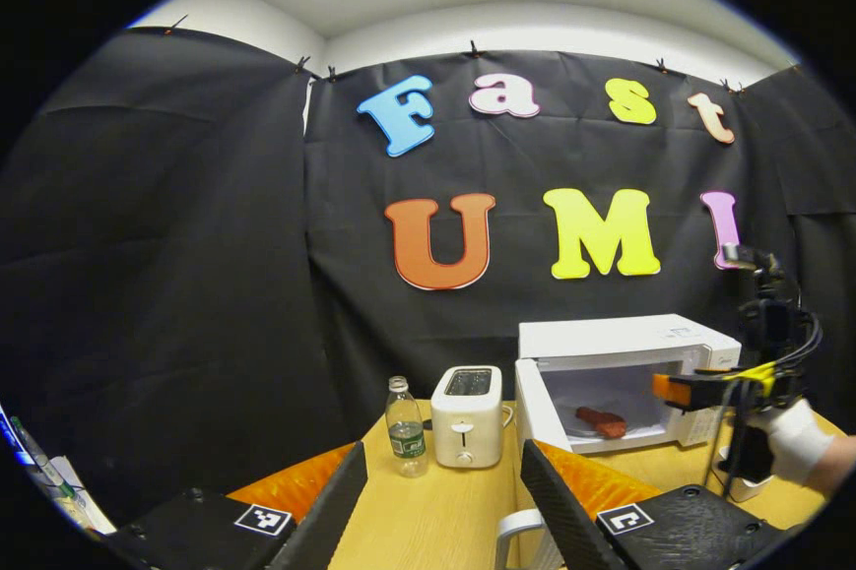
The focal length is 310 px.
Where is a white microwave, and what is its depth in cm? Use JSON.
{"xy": [623, 339], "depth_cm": 48.9}
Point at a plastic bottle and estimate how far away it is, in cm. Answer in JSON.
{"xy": [406, 427], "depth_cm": 46.4}
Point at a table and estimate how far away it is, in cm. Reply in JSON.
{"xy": [426, 540], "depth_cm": 32.1}
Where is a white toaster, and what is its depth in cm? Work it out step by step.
Position in the image: (467, 415)
Edge pixels: (431, 417), (502, 417)
Apparent span = 502 - 431 = 71 px
Physical span ≈ 11.6 cm
Distance from the camera = focal length * physical span / apparent span = 310 * 11.6 / 71 = 50.6 cm
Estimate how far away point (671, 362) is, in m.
0.456
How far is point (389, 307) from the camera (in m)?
0.850
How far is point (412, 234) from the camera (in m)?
0.839
